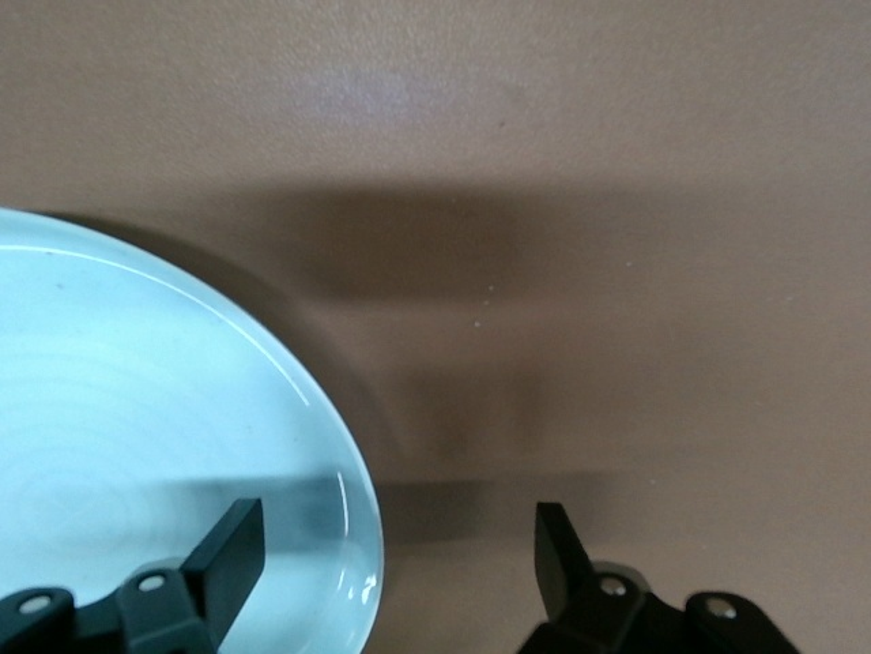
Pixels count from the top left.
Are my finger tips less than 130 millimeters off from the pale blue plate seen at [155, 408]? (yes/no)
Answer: yes
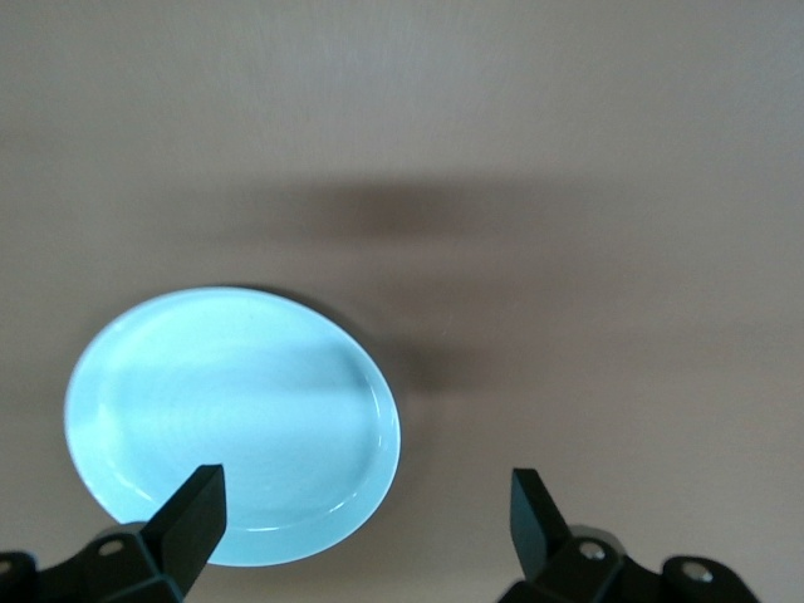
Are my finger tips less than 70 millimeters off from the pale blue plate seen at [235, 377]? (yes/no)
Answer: no
